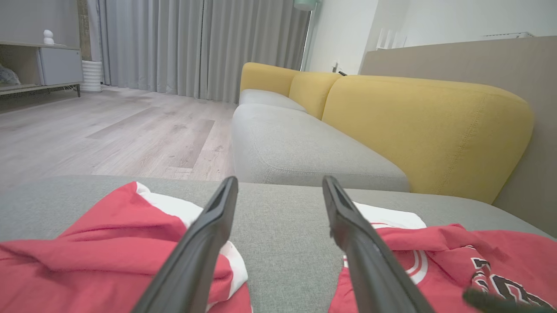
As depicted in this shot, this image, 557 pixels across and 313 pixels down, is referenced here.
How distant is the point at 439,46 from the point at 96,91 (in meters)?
3.355

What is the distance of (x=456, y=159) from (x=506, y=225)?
0.941 ft

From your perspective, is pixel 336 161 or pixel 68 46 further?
pixel 68 46

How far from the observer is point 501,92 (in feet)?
2.043

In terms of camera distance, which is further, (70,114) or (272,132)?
(70,114)

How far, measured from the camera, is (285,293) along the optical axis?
7.86 inches

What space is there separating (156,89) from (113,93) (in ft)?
2.178

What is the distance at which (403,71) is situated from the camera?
4.284 ft

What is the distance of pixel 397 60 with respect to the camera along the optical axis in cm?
136.1

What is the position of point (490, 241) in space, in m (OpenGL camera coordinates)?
(0.325, -0.115, -0.310)

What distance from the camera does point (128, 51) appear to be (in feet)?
9.697

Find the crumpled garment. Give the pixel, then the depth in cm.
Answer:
(86, 247), 14.9 cm

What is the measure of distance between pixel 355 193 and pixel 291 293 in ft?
0.954

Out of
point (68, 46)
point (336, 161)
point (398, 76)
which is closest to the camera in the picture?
point (336, 161)

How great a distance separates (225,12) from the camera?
2992 mm

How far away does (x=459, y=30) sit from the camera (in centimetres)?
121.9

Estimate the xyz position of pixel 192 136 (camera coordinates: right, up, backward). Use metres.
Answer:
(-0.679, 0.232, -1.667)

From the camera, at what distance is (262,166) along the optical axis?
620 millimetres

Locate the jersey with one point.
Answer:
(478, 247)
